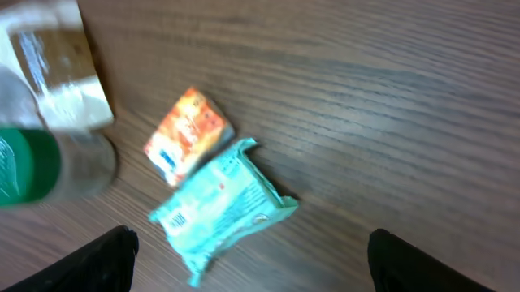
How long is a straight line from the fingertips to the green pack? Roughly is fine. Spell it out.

One hundred sixteen millimetres

